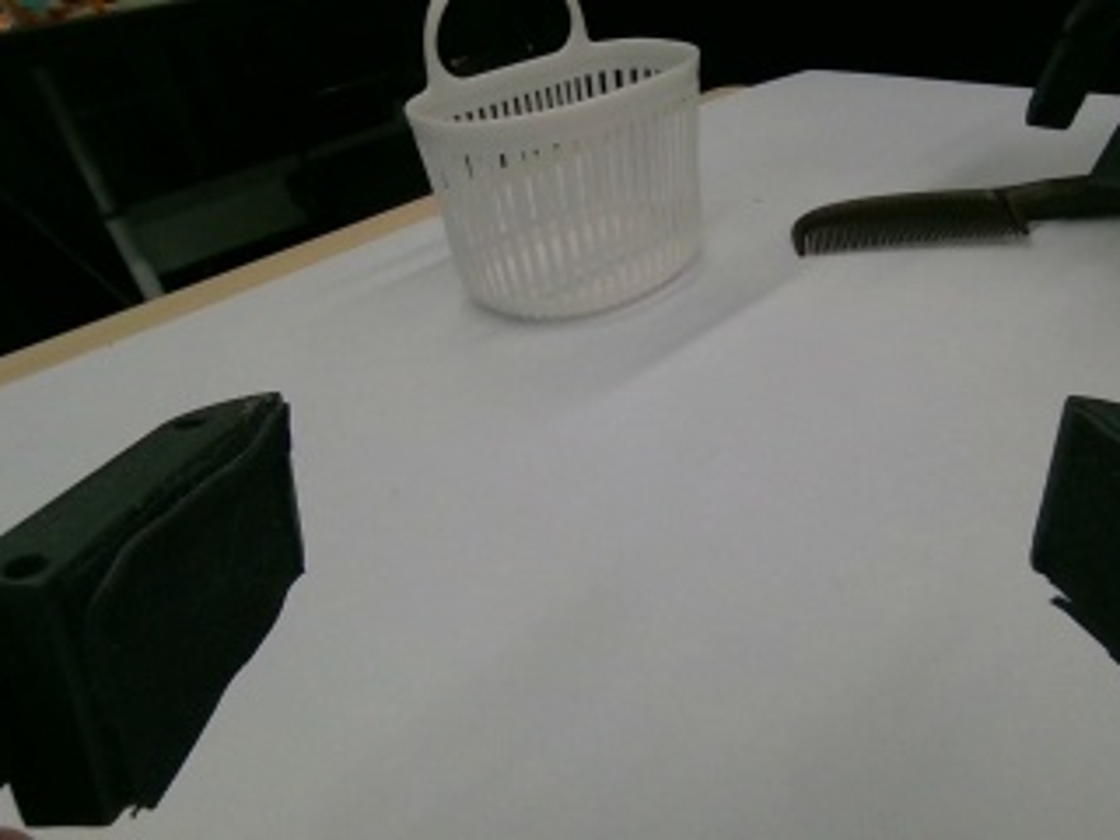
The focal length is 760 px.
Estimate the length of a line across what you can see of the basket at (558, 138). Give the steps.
True span ≈ 11.8 cm
Edge pixels: (425, 159), (694, 159)
Span in pixels = 694 − 425 = 269 px
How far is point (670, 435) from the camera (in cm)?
27.2
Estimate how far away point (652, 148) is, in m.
0.319
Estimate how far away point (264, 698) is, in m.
0.199
